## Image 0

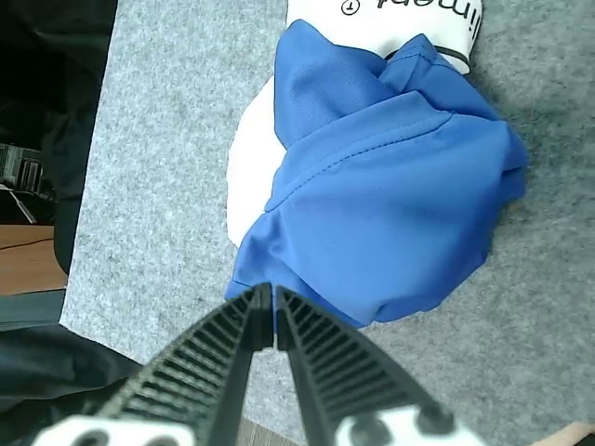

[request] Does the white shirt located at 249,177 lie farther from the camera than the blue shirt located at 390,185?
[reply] yes
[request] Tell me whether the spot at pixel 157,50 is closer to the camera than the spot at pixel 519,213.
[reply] no
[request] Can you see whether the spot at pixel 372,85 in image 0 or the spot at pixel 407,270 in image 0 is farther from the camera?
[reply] the spot at pixel 372,85 in image 0
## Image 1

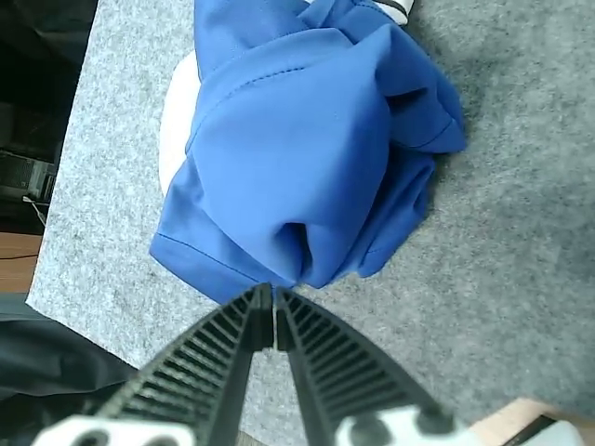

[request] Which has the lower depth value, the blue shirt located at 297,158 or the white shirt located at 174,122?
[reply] the blue shirt
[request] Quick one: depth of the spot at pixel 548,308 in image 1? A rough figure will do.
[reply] 21 cm
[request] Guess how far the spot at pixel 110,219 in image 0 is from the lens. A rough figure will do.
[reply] 39 cm
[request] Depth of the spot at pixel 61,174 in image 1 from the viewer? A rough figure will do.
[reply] 41 cm
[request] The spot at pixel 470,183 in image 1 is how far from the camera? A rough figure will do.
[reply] 23 cm
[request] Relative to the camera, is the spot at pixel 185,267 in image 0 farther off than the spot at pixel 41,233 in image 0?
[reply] no
